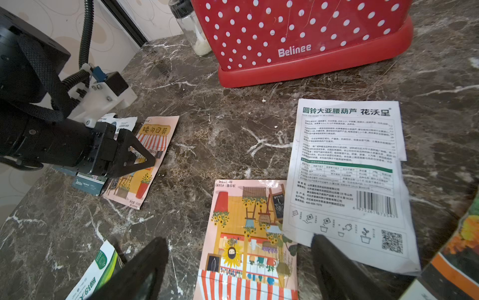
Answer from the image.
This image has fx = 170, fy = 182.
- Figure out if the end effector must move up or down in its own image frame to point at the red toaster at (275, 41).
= up
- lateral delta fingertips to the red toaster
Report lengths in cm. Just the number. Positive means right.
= 4.7
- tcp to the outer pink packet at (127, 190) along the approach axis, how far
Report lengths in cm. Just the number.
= 17.4
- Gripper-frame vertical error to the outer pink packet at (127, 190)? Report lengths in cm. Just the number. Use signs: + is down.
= 10.8
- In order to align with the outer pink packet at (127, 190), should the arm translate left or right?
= left
